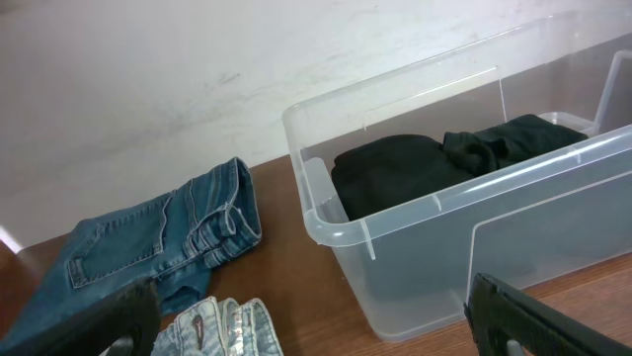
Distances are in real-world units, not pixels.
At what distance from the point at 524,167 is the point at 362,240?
97mm

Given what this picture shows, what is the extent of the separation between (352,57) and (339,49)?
27mm

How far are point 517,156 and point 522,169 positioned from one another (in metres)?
0.186

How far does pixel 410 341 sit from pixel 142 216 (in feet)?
1.350

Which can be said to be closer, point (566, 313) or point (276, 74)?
point (566, 313)

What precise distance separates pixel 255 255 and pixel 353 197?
0.473 feet

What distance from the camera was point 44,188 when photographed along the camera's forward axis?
24.07 inches

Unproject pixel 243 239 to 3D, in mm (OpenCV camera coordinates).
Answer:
(-89, 73, 384)

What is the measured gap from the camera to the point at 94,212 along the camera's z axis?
64.5 cm

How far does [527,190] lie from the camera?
19.0 centimetres

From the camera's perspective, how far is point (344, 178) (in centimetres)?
40.0

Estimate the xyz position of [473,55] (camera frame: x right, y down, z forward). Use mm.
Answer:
(199, -157, 406)

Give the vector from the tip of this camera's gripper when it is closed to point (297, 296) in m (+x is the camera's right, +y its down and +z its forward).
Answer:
(-0.019, 0.085, 0.231)

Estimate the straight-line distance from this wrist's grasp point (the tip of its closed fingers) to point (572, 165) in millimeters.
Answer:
162

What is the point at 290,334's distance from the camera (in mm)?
290

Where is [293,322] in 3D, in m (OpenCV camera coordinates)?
(-0.022, 0.135, 0.299)

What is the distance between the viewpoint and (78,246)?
1.559ft

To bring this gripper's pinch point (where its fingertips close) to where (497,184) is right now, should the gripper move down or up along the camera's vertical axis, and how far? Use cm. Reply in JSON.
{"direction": "up", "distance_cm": 3.1}

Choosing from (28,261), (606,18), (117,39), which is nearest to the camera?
(606,18)

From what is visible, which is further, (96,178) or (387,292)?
(96,178)

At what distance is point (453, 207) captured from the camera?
0.176 m

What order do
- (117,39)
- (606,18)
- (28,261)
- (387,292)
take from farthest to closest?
(28,261) > (117,39) > (606,18) > (387,292)

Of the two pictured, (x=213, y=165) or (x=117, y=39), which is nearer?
(x=117, y=39)

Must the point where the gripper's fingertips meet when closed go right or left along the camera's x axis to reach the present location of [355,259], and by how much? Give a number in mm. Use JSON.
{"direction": "right", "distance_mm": 24}

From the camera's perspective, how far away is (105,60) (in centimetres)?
52.8

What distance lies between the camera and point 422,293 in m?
0.227

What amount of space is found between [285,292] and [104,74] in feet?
1.591
